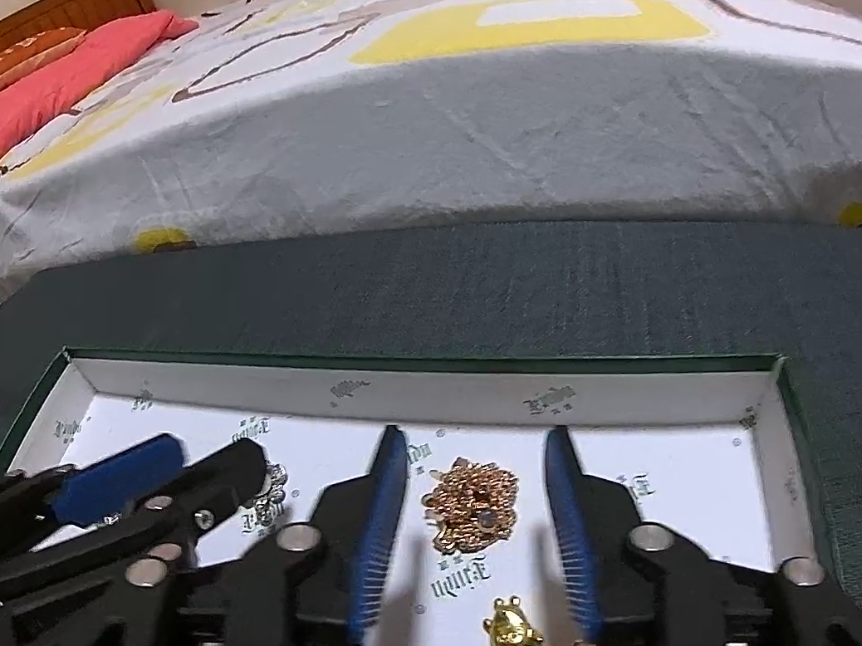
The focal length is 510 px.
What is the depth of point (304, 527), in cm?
7.9
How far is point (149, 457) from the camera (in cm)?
14.6
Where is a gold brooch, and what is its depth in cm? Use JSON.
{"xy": [469, 504], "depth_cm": 15.6}
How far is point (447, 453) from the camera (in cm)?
17.6
